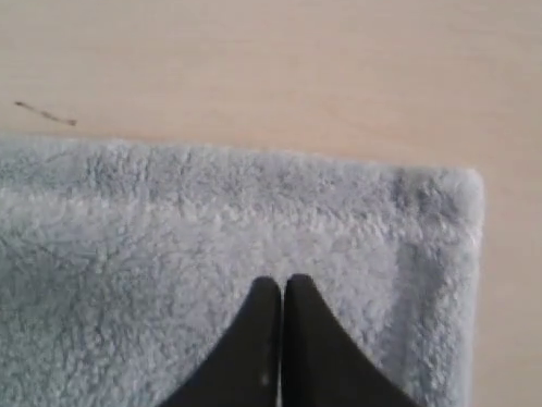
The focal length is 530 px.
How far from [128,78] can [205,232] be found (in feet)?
0.184

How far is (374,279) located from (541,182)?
0.055 metres

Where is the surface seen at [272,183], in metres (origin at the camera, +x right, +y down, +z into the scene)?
(0.000, -0.006, 0.160)

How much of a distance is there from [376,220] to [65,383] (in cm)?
9.8

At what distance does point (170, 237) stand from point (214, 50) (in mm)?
61

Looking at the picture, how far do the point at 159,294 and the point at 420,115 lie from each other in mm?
93

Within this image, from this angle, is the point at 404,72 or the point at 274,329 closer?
the point at 274,329

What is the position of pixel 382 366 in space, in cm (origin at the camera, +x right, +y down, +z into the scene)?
(3.0, 4.3, 14.7)

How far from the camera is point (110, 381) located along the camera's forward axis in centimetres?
15.4

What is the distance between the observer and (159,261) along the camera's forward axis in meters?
0.159

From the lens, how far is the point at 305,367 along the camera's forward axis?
0.270 feet

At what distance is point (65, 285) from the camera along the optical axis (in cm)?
16.0

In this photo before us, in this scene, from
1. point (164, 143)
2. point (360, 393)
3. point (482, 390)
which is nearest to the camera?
point (360, 393)

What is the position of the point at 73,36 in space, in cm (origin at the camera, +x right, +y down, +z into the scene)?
(-6.5, -5.5, 17.6)

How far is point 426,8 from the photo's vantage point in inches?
6.52

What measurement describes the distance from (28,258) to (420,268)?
0.114m

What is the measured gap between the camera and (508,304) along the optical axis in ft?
0.482

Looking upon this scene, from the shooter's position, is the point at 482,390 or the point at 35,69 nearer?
the point at 482,390

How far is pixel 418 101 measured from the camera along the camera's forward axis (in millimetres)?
160

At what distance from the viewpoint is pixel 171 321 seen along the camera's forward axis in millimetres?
155

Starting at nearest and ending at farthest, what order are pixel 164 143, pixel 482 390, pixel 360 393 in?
pixel 360 393, pixel 482 390, pixel 164 143

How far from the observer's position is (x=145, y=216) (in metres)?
0.162

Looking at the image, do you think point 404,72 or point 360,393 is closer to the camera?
point 360,393
